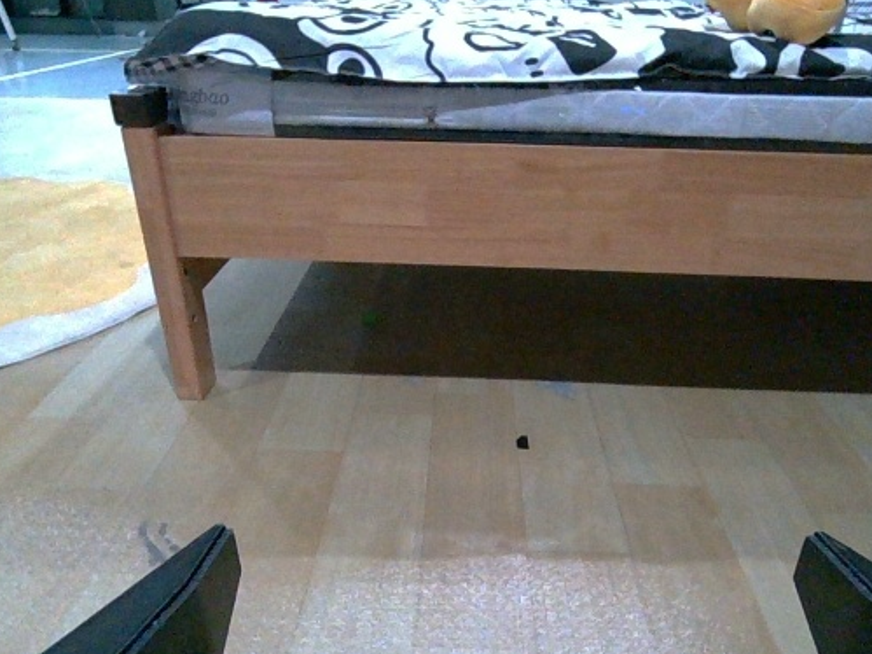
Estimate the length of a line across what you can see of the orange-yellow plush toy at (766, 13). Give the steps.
Physical size ≈ 14.0 cm
Opposite edges: (720, 13), (843, 13)
Size in pixels = 843 − 720 = 123 px
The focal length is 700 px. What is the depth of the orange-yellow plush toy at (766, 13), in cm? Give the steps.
Depth = focal length × physical size / size in pixels = 700 × 14.0 / 123 = 79.7 cm
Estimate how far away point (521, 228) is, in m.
0.876
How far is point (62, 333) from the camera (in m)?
1.254
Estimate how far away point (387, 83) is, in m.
0.809
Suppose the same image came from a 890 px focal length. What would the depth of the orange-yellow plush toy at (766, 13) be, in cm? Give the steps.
Depth = focal length × physical size / size in pixels = 890 × 14.0 / 123 = 101.3 cm
